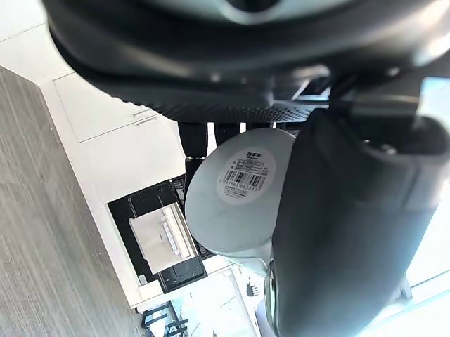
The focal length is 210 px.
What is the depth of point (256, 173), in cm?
9.3
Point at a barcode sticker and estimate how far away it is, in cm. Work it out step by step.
Pixel: (246, 177)
Edges: (228, 202), (264, 149)
Span in pixels = √((264 - 228)² + (202 - 149)²) = 64 px
Physical span ≈ 3.0 cm
Depth = focal length · physical span / span in pixels = 210 · 3.0 / 64 = 9.8 cm
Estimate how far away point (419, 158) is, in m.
0.036
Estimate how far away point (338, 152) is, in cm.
4.3
